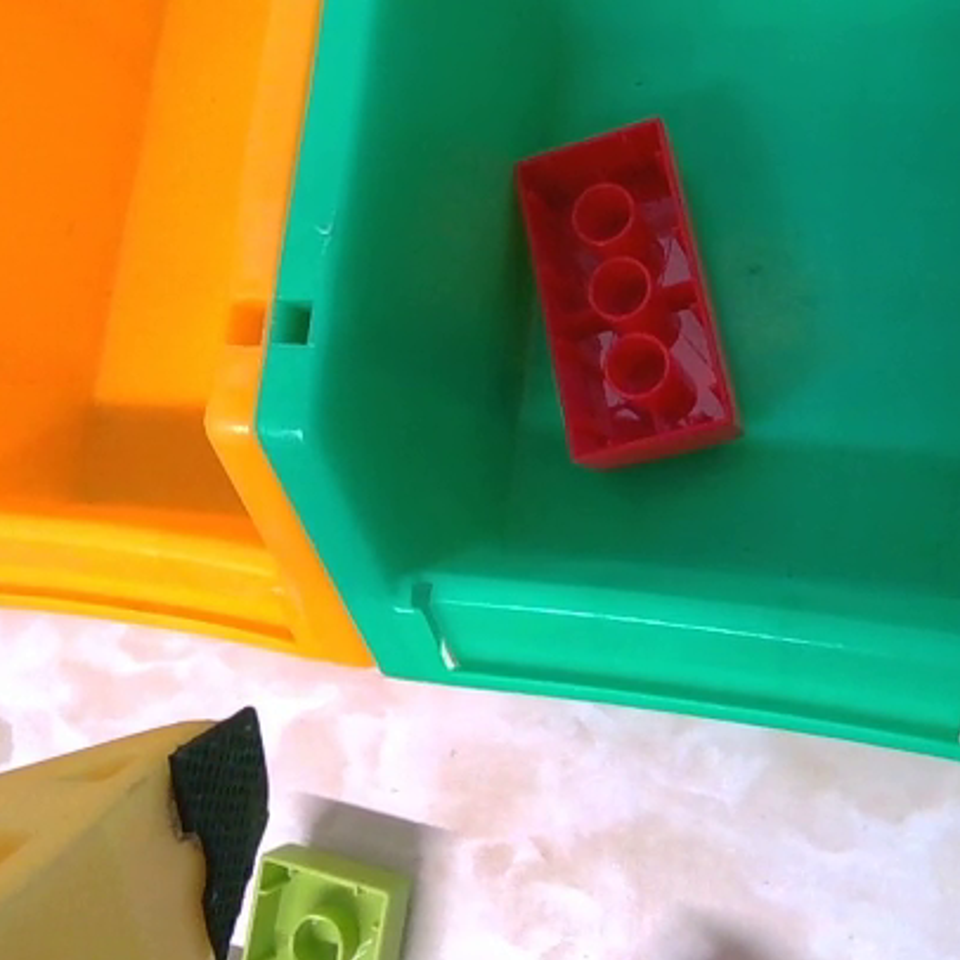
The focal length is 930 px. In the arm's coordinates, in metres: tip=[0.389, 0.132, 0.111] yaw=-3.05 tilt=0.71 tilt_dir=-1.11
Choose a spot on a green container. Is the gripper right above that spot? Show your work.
Green container: at (693, 632)
Spot straight below the gripper: (743, 701)
Offset right in the picture ≈ -0.006 m
Offset up in the picture ≈ 0.012 m
Picture right, in the arm's axes = (cos(yaw), sin(yaw)) = (cos(-3.05), sin(-3.05)) = (-0.996, -0.091)
Picture up, in the arm's axes = (-sin(yaw), cos(yaw)) = (0.091, -0.996)
Move = offset right × picture right + offset up × picture up = -0.006 × (-0.996, -0.091) + 0.012 × (0.091, -0.996) = (0.007, -0.011) m
New position = tip + move = (0.389, 0.132) + (0.007, -0.011) = (0.396, 0.121) m
Distance to move = √(0.007² + (-0.011)²) = 0.013 m
Lined up (within 0.02 m)? 0.013 < 0.02, so yes
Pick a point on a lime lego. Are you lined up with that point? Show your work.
Lime lego: at (327, 916)
Spot straight below the gripper: (743, 701)
Offset right in the picture ≈ -0.092 m
Offset up in the picture ≈ -0.048 m
Picture right, in the arm's axes = (cos(yaw), sin(yaw)) = (cos(-3.05), sin(-3.05)) = (-0.996, -0.091)
Picture up, in the arm's axes = (-sin(yaw), cos(yaw)) = (0.091, -0.996)
Move = offset right × picture right + offset up × picture up = -0.092 × (-0.996, -0.091) + (-0.048) × (0.091, -0.996) = (0.087, 0.056) m
New position = tip + move = (0.389, 0.132) + (0.087, 0.056) = (0.476, 0.188) m
Distance to move = √(0.087² + 0.056²) = 0.103 m
Lined up (within 0.02 m)? 0.103 ≥ 0.02, so no
